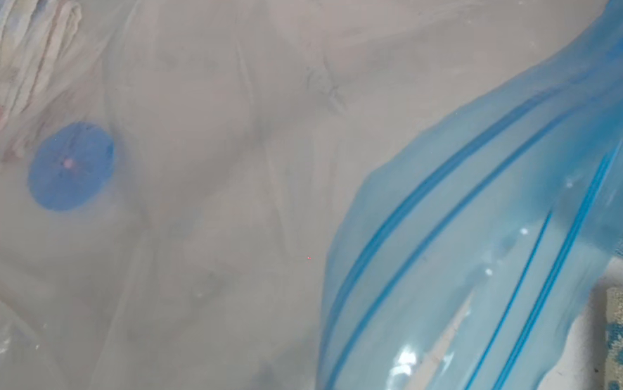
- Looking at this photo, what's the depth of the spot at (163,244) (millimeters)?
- 276 millimeters
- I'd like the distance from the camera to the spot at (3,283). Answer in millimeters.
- 274 millimeters
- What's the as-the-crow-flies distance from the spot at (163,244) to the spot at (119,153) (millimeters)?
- 66 millimeters
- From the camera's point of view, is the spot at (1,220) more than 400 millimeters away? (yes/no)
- no
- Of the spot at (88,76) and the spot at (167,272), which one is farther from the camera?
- the spot at (88,76)
